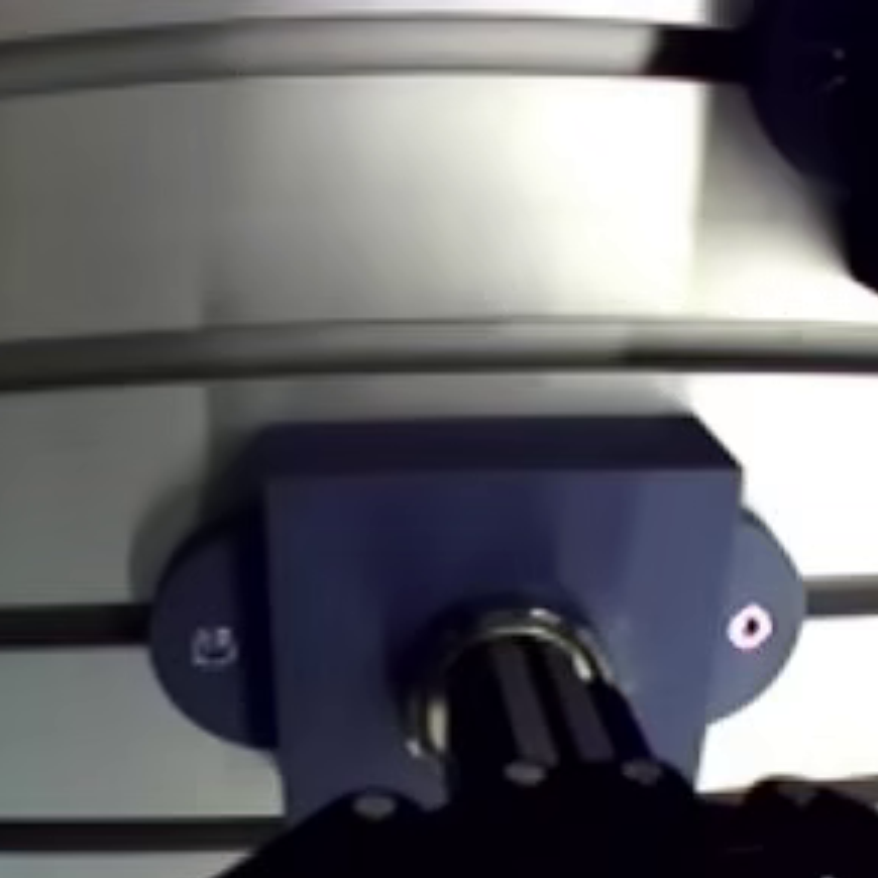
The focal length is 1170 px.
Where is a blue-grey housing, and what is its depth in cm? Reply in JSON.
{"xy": [331, 561], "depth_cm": 17.9}
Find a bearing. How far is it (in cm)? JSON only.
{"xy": [516, 631], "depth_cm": 17.6}
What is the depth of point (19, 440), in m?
0.195
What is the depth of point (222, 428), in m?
0.195
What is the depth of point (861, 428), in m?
0.195
